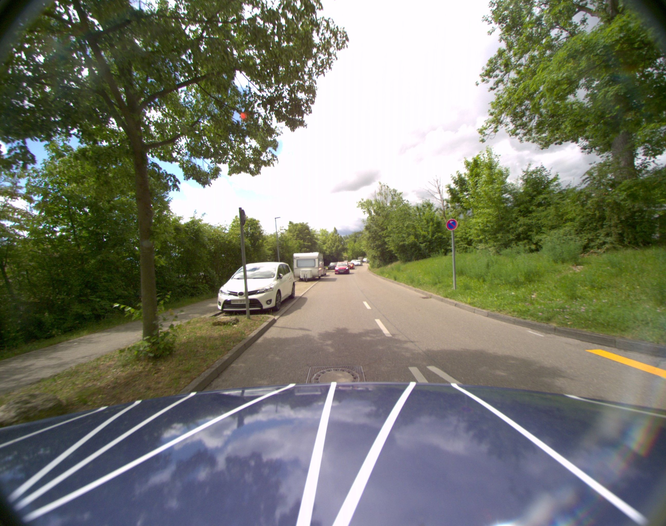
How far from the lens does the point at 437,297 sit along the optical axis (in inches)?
370

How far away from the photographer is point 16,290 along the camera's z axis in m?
5.33

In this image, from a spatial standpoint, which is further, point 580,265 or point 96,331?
point 580,265

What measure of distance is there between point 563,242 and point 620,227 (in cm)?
157

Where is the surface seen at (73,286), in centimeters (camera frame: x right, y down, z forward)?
(-695, 55, 624)

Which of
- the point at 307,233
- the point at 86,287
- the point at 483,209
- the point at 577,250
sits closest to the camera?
the point at 86,287

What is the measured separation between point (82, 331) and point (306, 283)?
1314 centimetres

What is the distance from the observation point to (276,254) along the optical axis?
24.2 meters

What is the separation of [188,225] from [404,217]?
20113 mm

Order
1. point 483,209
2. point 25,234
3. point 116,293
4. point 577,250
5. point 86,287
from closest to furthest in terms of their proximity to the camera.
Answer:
point 25,234 < point 86,287 < point 116,293 < point 577,250 < point 483,209

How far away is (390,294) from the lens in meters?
12.2

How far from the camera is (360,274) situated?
31.4 metres

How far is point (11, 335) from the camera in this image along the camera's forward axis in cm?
505

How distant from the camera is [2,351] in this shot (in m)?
4.92

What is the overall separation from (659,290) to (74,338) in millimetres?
13016

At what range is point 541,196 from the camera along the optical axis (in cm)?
1282

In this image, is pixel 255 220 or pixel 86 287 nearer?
pixel 86 287

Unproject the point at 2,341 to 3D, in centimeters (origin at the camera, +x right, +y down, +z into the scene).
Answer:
(-696, 160, 490)

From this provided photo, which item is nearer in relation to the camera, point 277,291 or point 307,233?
point 277,291

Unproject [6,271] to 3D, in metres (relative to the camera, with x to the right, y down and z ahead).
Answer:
(-7.17, 0.12, 5.11)

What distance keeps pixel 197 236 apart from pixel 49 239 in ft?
15.6

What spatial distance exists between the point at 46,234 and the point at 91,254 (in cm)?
107

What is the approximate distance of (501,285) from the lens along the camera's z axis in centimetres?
833
